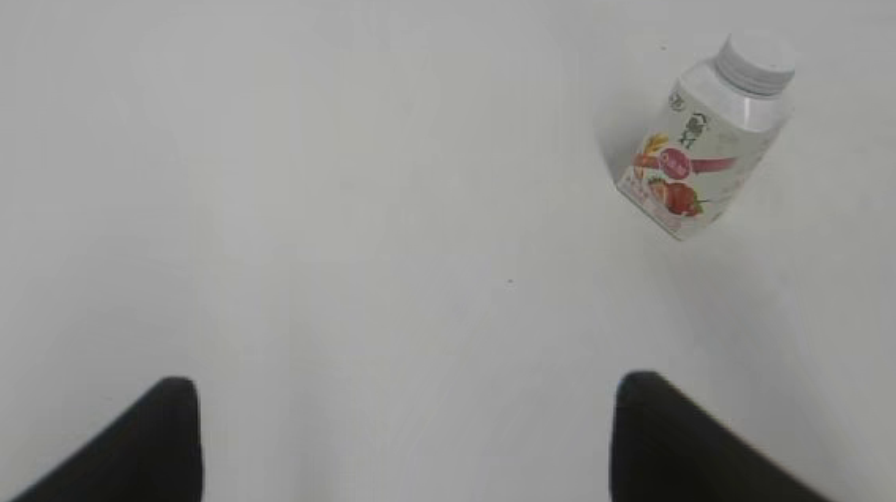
To slide the white cap near 757,62 toward the centre of the photo, which side of it should you push on, right or left?
right

Between the bottle near 726,111 and the image centre, which has the larger pixel x-coordinate, the centre or the object?
the object

